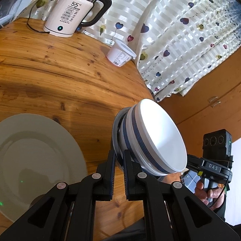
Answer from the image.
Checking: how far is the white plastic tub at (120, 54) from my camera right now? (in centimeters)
Its depth is about 40.8 centimeters.
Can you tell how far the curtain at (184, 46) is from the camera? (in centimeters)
It's roughly 67.5 centimeters from the lens.
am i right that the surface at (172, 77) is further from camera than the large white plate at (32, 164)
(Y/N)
Y.
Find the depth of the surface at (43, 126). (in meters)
It's about 0.128 meters away.
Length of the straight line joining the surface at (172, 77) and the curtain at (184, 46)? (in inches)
About 12.7 inches, straight-line.
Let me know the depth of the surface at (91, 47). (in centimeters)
Somewhere near 41.1 centimeters.
